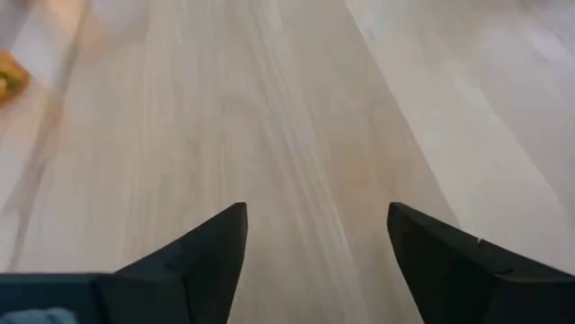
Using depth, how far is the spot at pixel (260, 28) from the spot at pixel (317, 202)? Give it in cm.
13.3 cm.
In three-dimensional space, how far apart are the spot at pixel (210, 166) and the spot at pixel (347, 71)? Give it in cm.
9.6 cm.
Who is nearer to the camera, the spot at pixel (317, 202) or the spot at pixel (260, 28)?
The spot at pixel (317, 202).
